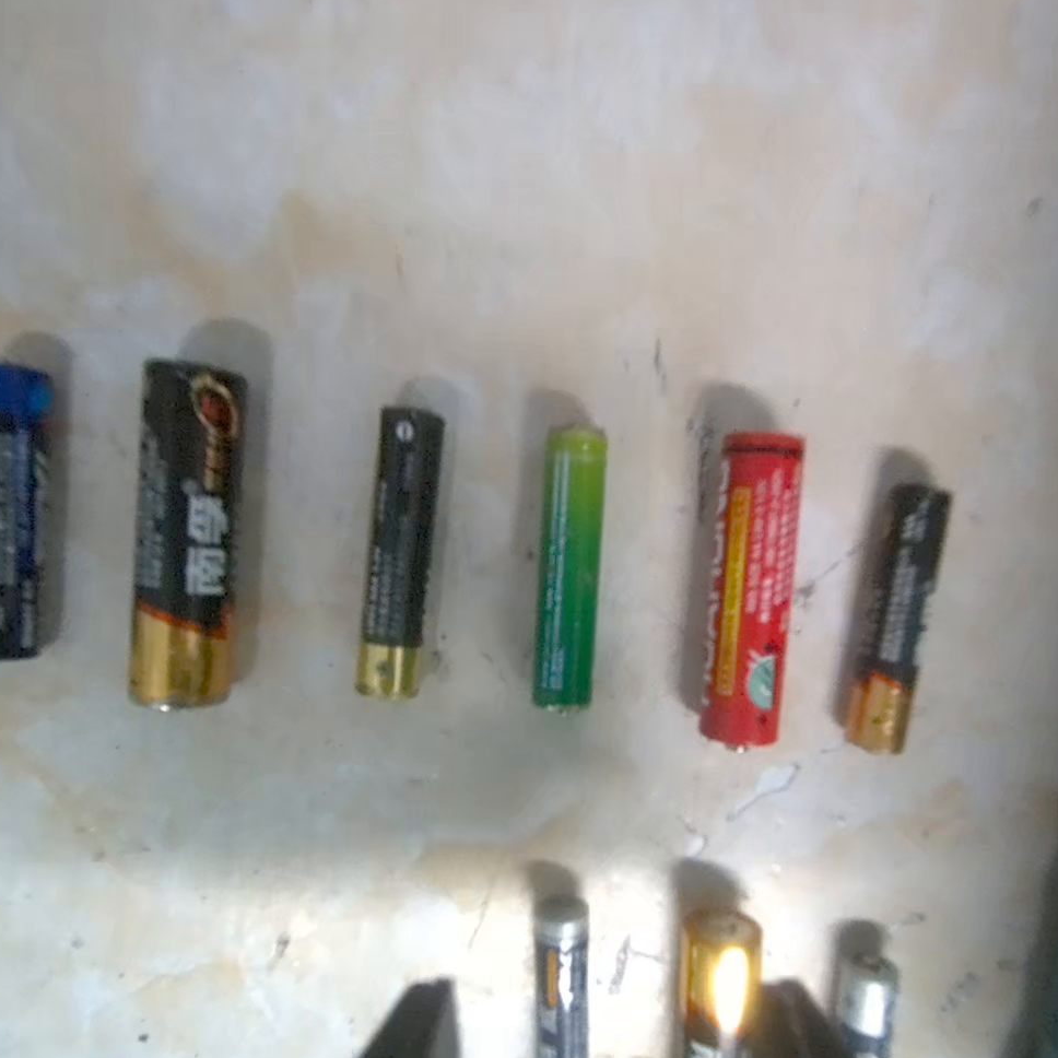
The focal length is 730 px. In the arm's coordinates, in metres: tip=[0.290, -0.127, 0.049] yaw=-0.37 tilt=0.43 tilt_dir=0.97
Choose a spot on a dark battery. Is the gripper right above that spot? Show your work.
Dark battery: pixel (11, 391)
Where the gripper would land: (603, 890)
Gap right in the picture ≈ -0.087 m
Gap up in the picture ≈ 0.079 m
Picture right, in the arm's axes = (cos(yaw), sin(yaw)) = (cos(-0.37), sin(-0.37)) = (0.932, -0.362)
Picture up, in the arm's axes = (-sin(yaw), cos(yaw)) = (0.362, 0.932)
Move = gap right × picture right + gap up × picture up = -0.087 × (0.932, -0.362) + 0.079 × (0.362, 0.932) = (-0.052, 0.105) m
New position = tip + move = (0.290, -0.127) + (-0.052, 0.105) = (0.238, -0.022) m
Length of the move = √((-0.052)² + 0.105²) = 0.117 m
Lined up (within 0.02 m)? 0.117 ≥ 0.02, so no
